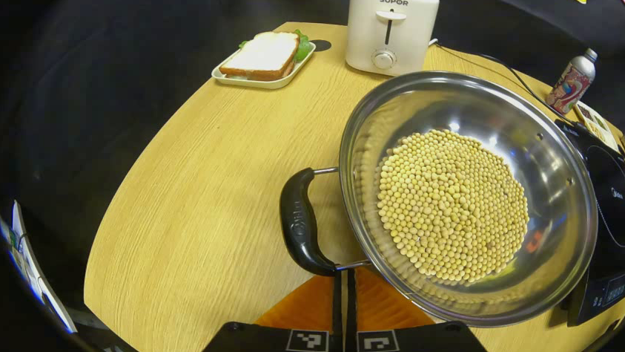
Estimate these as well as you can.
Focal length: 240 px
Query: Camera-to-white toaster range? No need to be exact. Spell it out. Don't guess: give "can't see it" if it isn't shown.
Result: nine inches
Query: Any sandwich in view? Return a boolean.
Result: true
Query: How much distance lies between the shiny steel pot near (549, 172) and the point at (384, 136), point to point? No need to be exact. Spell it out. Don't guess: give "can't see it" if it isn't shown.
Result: eight inches
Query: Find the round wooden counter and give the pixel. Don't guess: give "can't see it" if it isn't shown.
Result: (197, 209)
